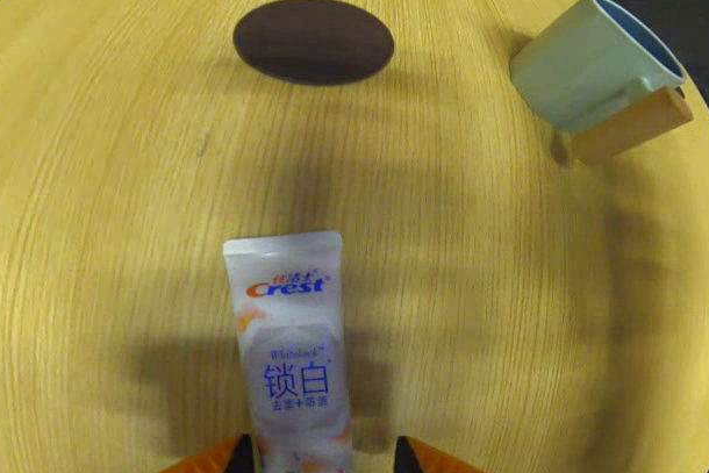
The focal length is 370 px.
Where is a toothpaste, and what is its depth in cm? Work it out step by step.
Location: (308, 420)
Endpoints: (250, 405), (348, 400)
Size in pixels = √((348 − 250)² + (405 − 400)²) = 98 px
Real size ≈ 3.4 cm
Depth = focal length × real size ÷ size in pixels = 370 × 3.4 ÷ 98 = 12.8 cm
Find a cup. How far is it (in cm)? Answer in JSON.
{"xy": [598, 71], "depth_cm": 11.5}
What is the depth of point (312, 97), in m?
0.151
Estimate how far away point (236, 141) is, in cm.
14.4
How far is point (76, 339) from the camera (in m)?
0.126
